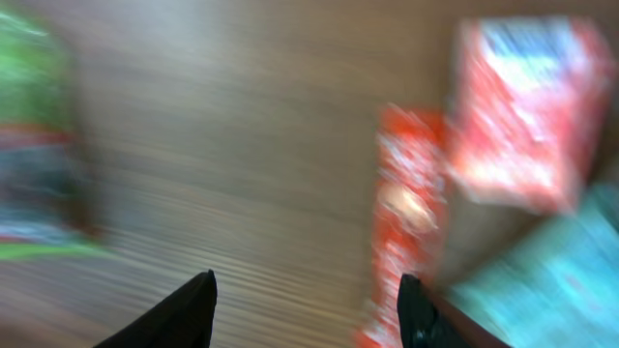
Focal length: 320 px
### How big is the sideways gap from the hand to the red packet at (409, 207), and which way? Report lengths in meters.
right 0.063

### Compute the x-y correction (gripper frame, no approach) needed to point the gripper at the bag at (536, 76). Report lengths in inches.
right 4.0, up 2.1

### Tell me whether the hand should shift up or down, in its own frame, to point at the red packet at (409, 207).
down

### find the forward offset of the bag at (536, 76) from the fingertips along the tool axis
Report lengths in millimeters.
73

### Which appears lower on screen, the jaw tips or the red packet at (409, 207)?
the jaw tips

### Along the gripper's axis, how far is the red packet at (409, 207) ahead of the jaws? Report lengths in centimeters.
9.5

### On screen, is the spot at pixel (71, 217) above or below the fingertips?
above

